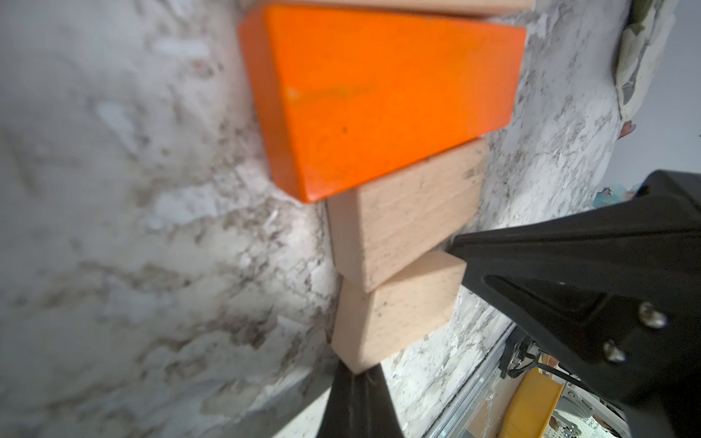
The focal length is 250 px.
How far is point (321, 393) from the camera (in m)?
0.093
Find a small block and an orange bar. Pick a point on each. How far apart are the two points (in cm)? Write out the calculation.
Small block: at (385, 318), depth: about 7.6 cm
Orange bar: at (378, 88), depth: about 4.9 cm
Difference across the image: about 5.3 cm
Depth difference = 7.6 - 4.9 = 2.7 cm
Total distance = sqrt(difference across the image^2 + depth difference^2) = sqrt(5.3^2 + 2.7^2) = 5.9 cm
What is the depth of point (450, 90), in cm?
6.3
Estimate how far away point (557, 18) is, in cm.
12.5
